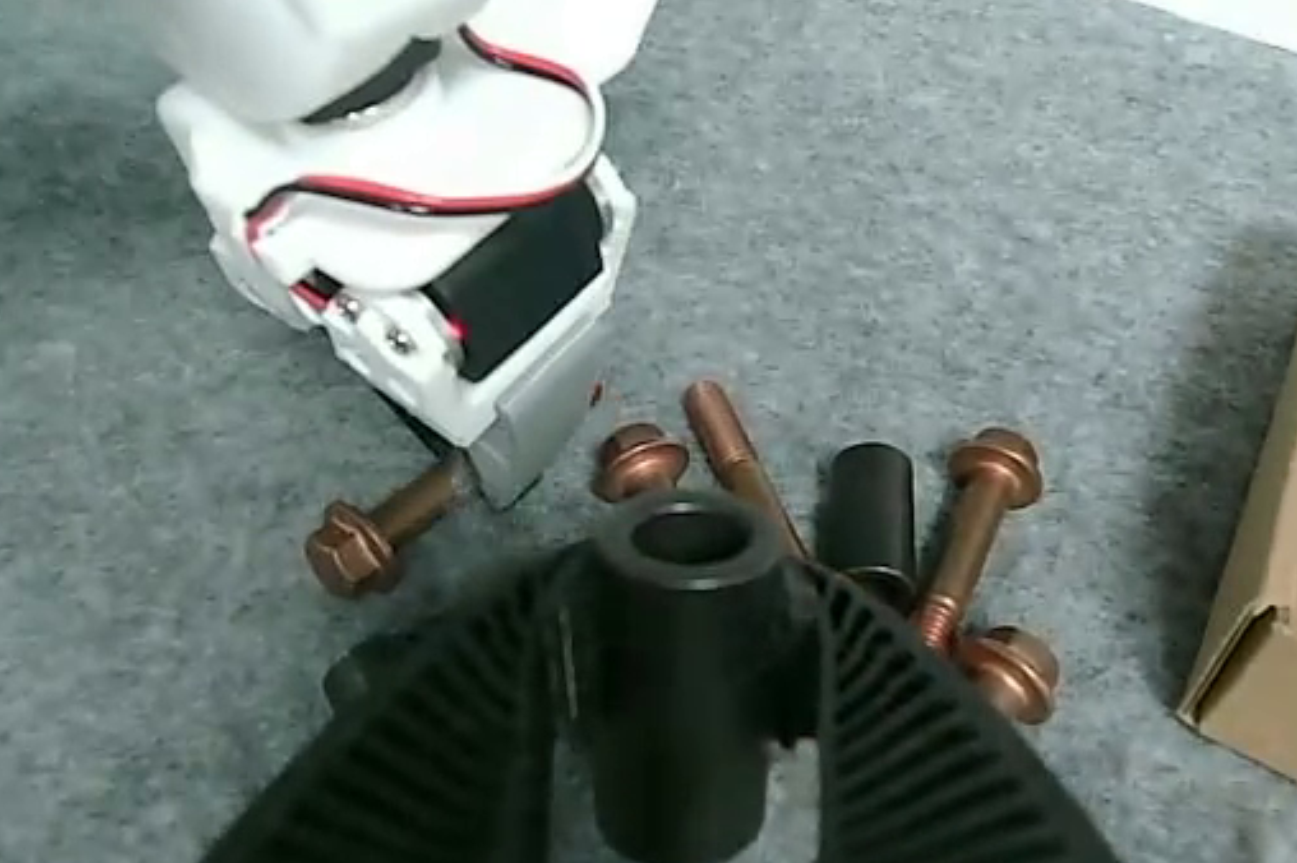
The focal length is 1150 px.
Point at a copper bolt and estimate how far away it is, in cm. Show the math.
Pixel: (351, 550)
Endpoints: (309, 564), (441, 516)
Apparent size = sqrt((441 - 309)**2 + (564 - 516)**2) = 140 px
Physical size ~ 2.6 cm
Depth = focal length * physical size / apparent size = 1150 * 2.6 / 140 = 21.4 cm
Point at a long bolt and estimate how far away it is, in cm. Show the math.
Pixel: (642, 460)
Endpoints: (596, 470), (685, 446)
Apparent size = sqrt((685 - 596)**2 + (470 - 446)**2) = 92 px
Physical size ~ 1.9 cm
Depth = focal length * physical size / apparent size = 1150 * 1.9 / 92 = 23.8 cm
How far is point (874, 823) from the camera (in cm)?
8.9
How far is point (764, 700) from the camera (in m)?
0.121
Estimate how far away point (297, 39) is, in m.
0.147
